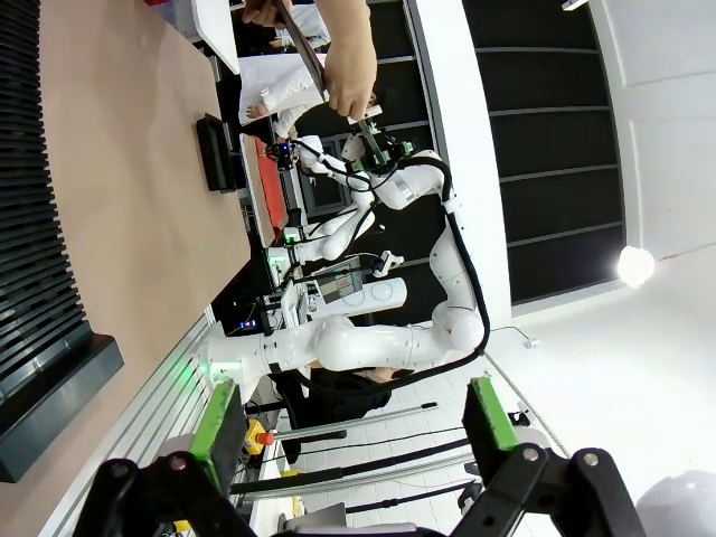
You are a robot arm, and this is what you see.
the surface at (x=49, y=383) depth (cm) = 21.7
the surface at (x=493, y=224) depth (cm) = 483.3
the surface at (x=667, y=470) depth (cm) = 224.8
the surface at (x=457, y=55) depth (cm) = 418.3
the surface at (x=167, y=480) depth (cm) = 9.2
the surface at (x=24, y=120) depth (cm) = 23.7
